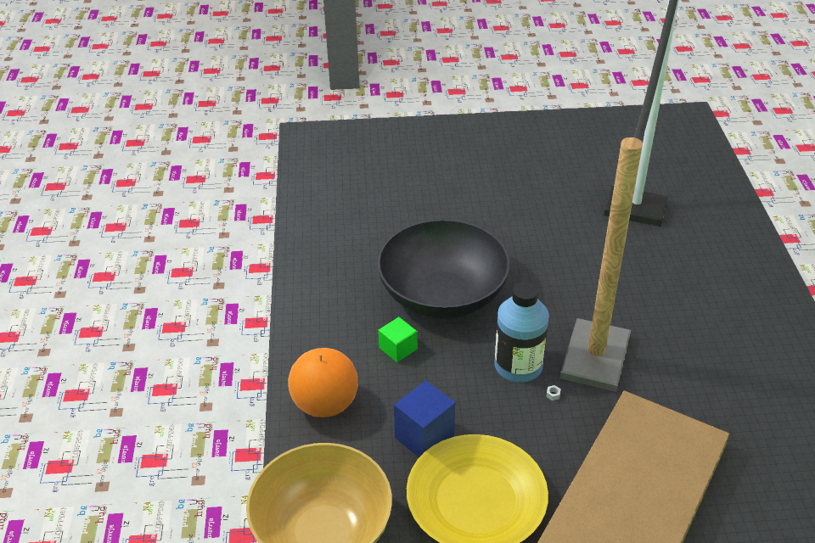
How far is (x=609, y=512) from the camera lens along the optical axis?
105.5 cm

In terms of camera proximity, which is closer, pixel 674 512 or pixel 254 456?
pixel 674 512

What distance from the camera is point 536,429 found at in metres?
1.17

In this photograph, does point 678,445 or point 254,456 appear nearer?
point 678,445

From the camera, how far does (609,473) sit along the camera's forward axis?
3.588 feet

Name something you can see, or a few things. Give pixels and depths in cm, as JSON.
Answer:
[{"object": "block", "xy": [397, 339], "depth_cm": 123.5}, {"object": "bottle", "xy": [521, 334], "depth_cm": 117.0}]

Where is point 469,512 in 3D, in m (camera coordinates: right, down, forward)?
(0.069, 0.265, 1.083)

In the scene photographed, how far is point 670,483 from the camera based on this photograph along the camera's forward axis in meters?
1.08

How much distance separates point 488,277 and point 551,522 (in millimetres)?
398

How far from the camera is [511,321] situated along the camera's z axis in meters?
1.17

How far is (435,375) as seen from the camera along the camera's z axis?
123.7cm

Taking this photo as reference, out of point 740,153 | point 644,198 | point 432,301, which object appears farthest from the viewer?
point 740,153

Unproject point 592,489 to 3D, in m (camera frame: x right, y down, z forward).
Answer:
(0.203, 0.239, 1.077)

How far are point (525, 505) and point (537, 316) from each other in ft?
0.73

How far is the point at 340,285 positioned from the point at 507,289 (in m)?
0.23

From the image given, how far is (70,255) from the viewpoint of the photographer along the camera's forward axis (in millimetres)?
2393

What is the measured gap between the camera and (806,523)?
107.3cm

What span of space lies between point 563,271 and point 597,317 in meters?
0.19
